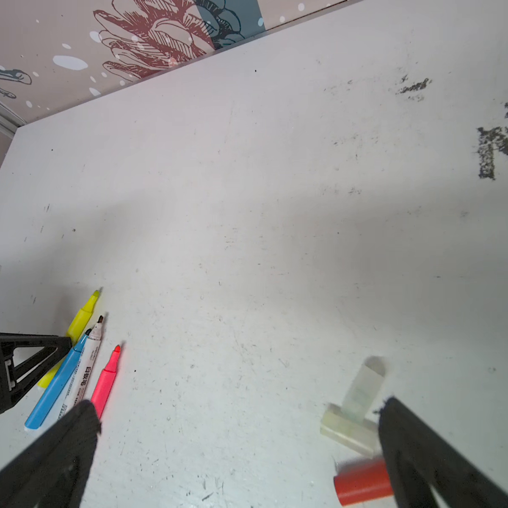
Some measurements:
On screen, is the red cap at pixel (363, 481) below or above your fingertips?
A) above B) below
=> B) below
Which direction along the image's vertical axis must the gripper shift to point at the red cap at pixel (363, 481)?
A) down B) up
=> A) down
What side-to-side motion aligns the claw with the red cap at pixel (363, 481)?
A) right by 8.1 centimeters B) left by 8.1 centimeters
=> A) right by 8.1 centimeters
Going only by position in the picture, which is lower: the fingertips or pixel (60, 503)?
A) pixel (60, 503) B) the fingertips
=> A) pixel (60, 503)
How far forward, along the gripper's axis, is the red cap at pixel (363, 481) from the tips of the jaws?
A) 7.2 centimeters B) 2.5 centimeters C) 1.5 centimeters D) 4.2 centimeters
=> D) 4.2 centimeters
